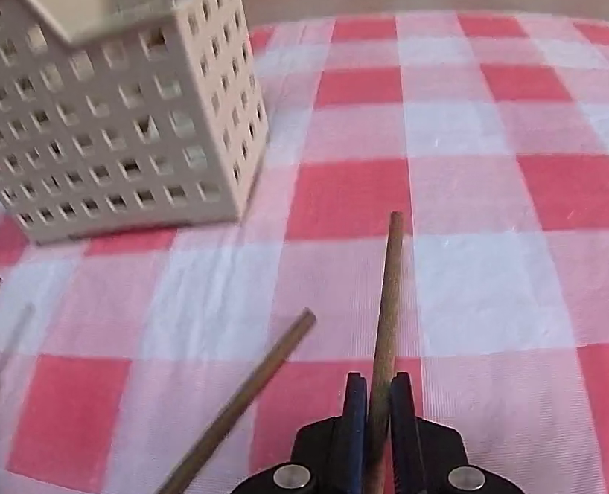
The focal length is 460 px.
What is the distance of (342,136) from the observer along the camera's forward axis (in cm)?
25.4

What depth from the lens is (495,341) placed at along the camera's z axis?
0.488ft

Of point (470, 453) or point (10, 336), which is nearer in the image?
point (470, 453)

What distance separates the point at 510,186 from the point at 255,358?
0.460 feet

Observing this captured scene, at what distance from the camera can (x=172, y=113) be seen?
0.17m

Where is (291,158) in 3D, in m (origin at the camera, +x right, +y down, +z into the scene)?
(-0.008, -0.048, 0.247)

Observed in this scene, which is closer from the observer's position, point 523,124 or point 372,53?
point 523,124

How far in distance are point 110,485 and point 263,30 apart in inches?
15.82

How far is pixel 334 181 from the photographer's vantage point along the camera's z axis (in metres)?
0.23

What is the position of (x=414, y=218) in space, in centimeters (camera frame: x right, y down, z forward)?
(4.8, -1.3, 19.8)

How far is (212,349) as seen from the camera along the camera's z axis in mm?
171

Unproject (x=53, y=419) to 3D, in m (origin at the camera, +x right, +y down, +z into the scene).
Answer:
(-0.107, 0.068, 0.162)

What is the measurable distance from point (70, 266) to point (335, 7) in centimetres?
33.3

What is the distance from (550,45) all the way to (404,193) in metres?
0.23

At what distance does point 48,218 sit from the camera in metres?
0.23

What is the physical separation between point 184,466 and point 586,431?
13.3 cm

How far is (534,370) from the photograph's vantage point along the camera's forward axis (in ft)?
0.45

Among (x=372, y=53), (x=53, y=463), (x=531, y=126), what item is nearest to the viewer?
(x=53, y=463)

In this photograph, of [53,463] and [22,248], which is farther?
[22,248]

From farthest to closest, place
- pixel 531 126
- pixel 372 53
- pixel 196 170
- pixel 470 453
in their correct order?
1. pixel 372 53
2. pixel 531 126
3. pixel 196 170
4. pixel 470 453

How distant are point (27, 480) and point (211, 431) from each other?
0.09 meters

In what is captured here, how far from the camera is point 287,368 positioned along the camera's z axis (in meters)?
0.16

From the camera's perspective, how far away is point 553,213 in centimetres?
18.5
